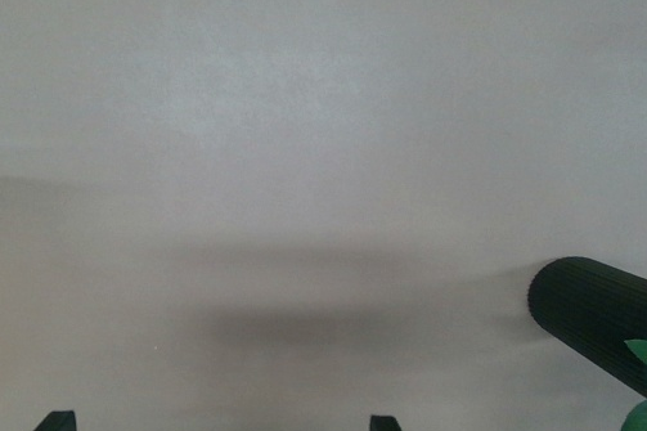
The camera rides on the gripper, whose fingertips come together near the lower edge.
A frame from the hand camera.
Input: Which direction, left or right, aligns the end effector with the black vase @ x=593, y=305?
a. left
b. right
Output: b
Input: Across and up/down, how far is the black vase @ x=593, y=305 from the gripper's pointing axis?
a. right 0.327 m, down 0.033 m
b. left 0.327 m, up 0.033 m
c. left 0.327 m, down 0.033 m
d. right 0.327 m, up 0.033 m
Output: a
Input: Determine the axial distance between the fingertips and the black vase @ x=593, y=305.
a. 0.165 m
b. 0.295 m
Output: b
